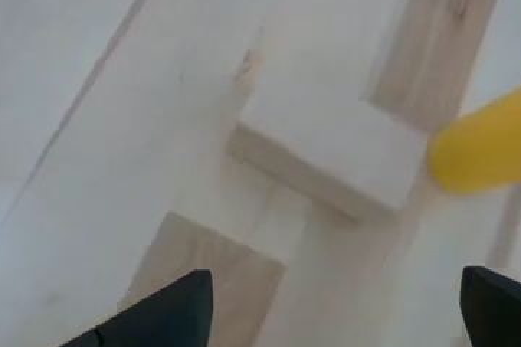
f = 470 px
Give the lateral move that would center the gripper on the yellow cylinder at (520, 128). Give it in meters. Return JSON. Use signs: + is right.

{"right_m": 0.059}

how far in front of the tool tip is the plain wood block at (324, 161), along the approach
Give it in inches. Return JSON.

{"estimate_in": 1.9}

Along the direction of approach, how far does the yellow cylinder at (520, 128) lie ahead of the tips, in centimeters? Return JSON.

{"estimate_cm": 4.6}

